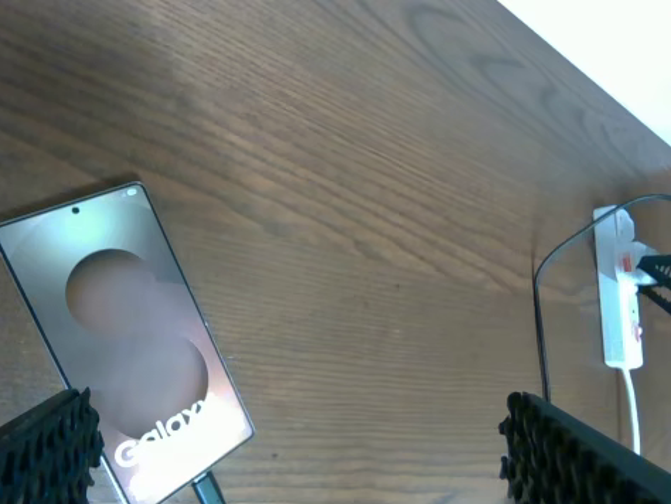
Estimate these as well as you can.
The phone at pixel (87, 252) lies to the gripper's left.
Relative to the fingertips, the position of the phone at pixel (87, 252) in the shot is higher.
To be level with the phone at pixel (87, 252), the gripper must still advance 0.142 m.
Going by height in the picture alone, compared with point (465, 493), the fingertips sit higher.
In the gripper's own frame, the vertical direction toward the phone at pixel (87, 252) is down.
